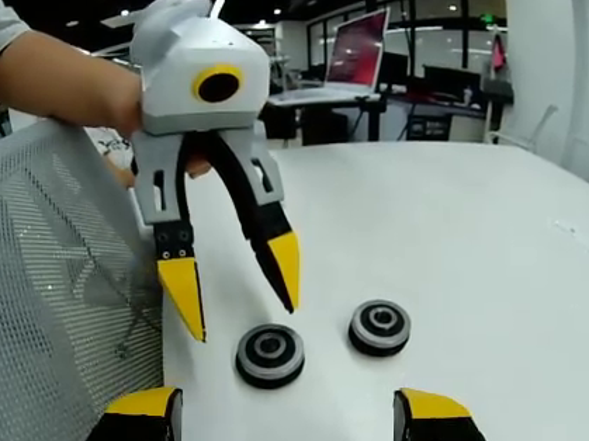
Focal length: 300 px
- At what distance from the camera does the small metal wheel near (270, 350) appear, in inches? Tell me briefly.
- The camera sees the small metal wheel near (270, 350) at a depth of 6.8 in.
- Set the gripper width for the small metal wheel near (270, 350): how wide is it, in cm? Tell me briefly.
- The breadth of the small metal wheel near (270, 350) is about 4.1 cm.
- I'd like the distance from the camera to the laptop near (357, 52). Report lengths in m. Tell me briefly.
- From the viewpoint of this photo, the laptop near (357, 52) is 0.663 m away.
